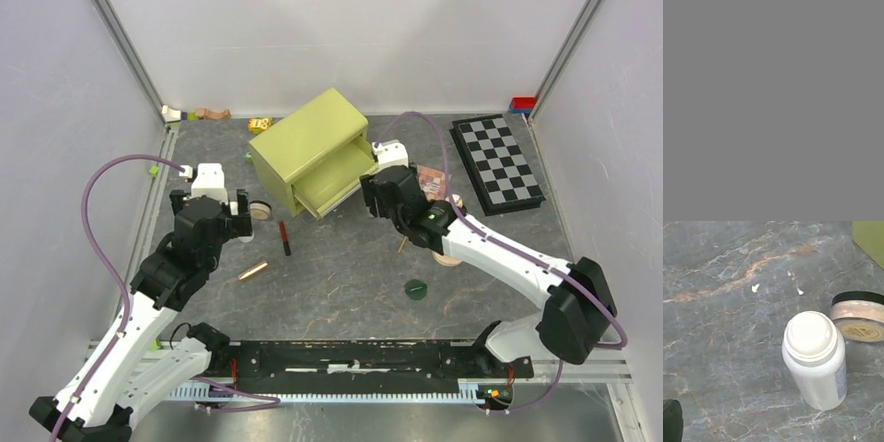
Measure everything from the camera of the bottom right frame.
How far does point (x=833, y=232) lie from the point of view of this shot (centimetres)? About 45.7 cm
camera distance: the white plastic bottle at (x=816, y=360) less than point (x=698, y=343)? Yes
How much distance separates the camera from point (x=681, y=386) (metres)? About 0.424 m
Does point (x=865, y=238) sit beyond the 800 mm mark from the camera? No
